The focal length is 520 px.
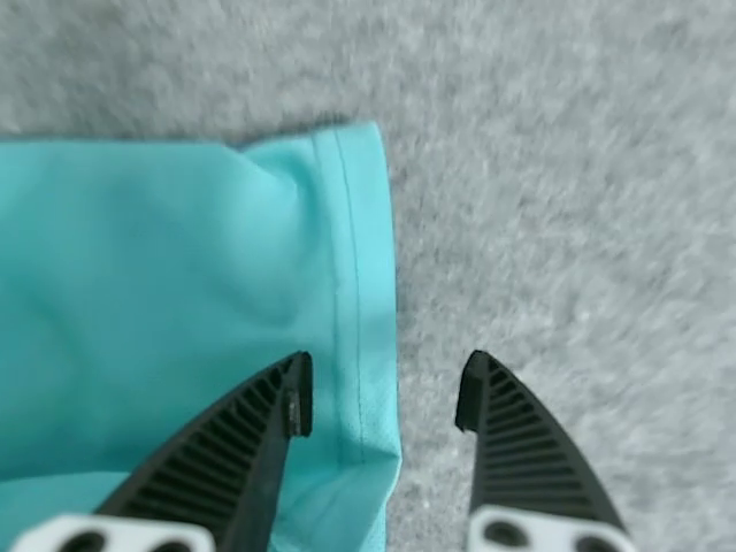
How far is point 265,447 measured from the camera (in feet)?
0.32

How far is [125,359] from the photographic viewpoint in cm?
15.0

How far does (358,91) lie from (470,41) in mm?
41

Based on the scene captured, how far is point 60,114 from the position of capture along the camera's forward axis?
0.604ft

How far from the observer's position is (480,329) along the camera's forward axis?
0.17m

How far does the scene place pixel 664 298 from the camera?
0.539 ft

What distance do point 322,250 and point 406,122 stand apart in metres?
0.06

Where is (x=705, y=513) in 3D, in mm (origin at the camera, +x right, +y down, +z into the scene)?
(104, 73, 157)

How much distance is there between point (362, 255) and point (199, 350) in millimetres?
54

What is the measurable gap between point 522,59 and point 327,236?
9.0 cm

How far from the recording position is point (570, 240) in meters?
0.17

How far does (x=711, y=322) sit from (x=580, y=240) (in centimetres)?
4.7

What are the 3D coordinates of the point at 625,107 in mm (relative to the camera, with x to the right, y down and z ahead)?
(86, -53, 171)

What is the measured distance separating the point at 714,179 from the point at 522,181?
0.196 ft

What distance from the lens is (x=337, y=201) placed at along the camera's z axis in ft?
0.51

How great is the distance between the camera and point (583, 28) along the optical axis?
0.17 metres

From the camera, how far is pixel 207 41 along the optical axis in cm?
18.0

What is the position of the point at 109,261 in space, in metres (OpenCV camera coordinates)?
(-0.073, -0.003, 0.153)
